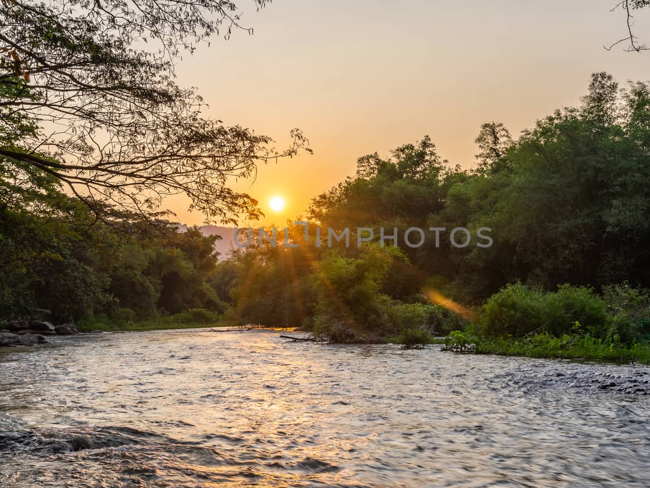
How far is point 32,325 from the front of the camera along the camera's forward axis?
32277mm

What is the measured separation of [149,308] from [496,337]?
44.1m

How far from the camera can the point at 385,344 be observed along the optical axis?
21758mm

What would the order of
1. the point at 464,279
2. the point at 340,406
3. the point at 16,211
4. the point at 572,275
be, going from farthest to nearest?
1. the point at 464,279
2. the point at 572,275
3. the point at 16,211
4. the point at 340,406

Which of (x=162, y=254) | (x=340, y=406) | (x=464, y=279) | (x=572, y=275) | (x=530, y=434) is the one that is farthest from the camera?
(x=162, y=254)

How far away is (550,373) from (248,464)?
8.43 meters

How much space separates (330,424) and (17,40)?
713 cm

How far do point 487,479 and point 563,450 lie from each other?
1433 mm

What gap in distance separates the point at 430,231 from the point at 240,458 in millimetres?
36893

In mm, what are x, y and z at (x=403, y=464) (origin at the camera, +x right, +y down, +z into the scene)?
(741, 2074, 5304)

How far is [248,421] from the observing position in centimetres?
740

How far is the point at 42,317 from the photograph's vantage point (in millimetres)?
40967

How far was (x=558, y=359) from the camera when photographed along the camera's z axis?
14.5 meters

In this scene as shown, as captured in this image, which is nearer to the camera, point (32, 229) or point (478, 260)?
point (32, 229)

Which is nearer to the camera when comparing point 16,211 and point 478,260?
point 16,211

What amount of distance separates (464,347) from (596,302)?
14.0 feet

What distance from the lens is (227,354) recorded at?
18431 millimetres

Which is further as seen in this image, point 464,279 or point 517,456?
point 464,279

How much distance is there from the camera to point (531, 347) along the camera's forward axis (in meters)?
16.0

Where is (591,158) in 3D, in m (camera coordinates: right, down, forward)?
(13.75, -4.38, 28.12)

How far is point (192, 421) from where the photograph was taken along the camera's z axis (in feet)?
24.2

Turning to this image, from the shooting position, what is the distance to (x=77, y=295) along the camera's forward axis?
122 feet

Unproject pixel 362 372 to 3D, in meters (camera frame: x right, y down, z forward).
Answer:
(0.86, 2.92, 12.85)
